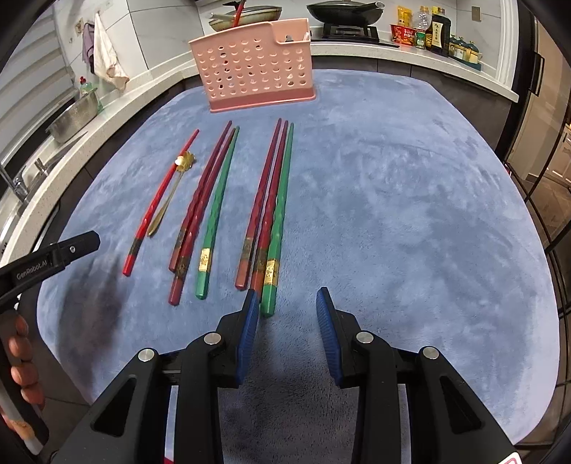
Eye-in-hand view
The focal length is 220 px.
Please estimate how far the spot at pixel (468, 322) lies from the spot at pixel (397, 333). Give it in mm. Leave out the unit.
59
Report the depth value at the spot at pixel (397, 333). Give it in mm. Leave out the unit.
116
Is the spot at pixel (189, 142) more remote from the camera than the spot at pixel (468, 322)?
Yes
